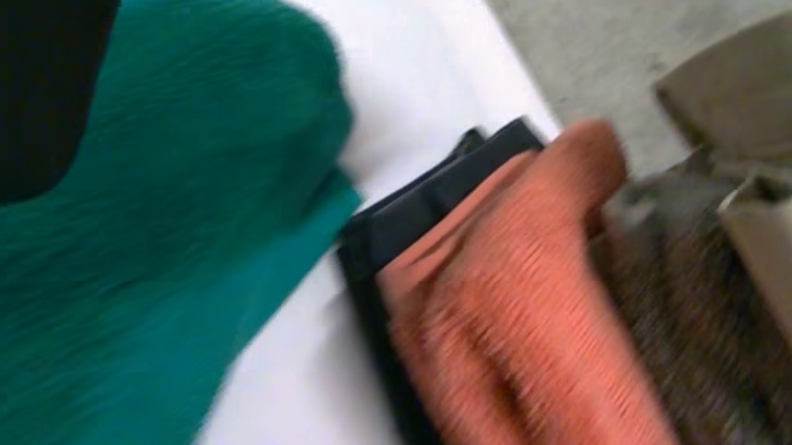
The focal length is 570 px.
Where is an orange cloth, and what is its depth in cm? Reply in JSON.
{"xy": [515, 324], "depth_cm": 14.0}
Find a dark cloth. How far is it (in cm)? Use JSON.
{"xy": [394, 238], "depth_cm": 21.1}
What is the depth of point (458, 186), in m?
0.255
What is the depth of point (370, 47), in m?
0.324
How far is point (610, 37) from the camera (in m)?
0.540
